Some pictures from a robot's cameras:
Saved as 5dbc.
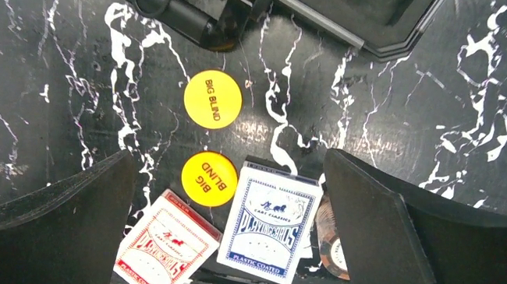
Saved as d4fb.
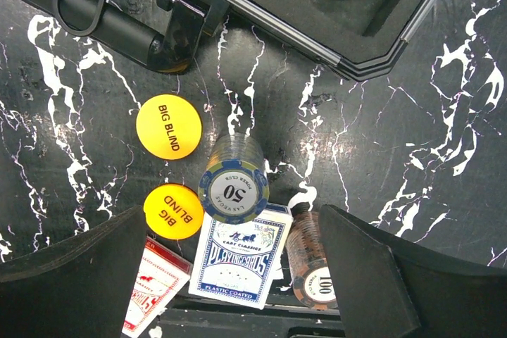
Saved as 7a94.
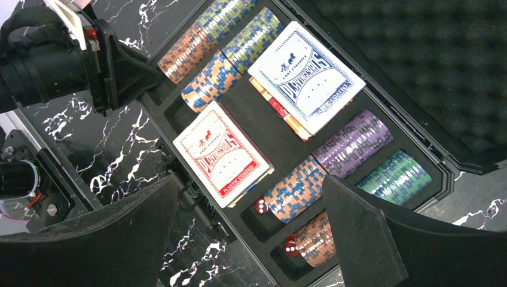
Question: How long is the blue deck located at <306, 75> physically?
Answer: 3.6 inches

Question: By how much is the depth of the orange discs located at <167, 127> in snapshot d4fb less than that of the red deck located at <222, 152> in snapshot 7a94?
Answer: 1.5 inches

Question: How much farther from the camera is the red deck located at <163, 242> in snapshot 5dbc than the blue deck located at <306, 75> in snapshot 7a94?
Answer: 2.0 inches

